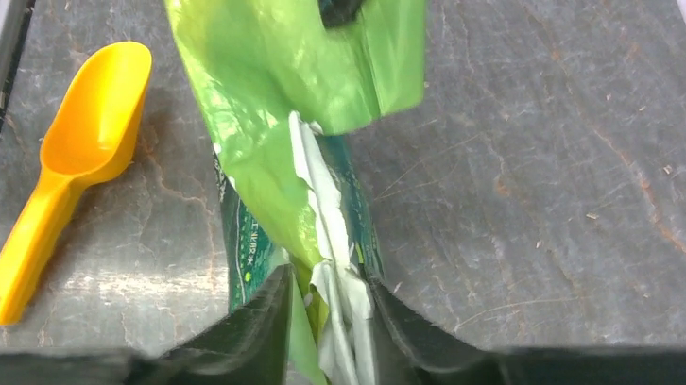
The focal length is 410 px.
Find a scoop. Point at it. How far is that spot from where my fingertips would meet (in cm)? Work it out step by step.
Where the fingertips would meet: pixel (324, 275), depth ≈ 14.9 cm
Scoop: pixel (91, 137), depth ≈ 31.3 cm
Forward = object depth - fingertip depth = 31.3 - 14.9 = 16.4 cm
Right of the fingertips ≈ -18.3 cm
Down from the fingertips ≈ -8.8 cm
Straight-line distance = √(forward² + right² + down²) = √(16.4² + (-18.3)² + (-8.8)²) = 26.1 cm
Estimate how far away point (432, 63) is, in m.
0.413
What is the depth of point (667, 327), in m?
0.349
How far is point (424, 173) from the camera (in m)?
0.371
